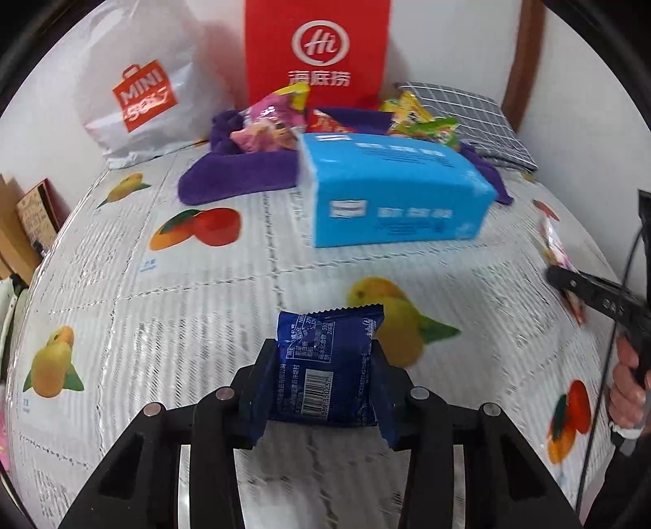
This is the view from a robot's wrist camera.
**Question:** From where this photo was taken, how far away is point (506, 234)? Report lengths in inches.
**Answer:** approx. 8.4 in

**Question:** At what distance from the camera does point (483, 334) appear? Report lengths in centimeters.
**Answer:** approx. 13.8 cm

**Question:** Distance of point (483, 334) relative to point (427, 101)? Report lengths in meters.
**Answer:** approx. 0.466 m

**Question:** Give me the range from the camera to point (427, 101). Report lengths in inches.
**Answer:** approx. 14.4 in

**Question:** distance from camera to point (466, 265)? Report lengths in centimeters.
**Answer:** approx. 17.7 cm

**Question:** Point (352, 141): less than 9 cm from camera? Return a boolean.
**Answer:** false

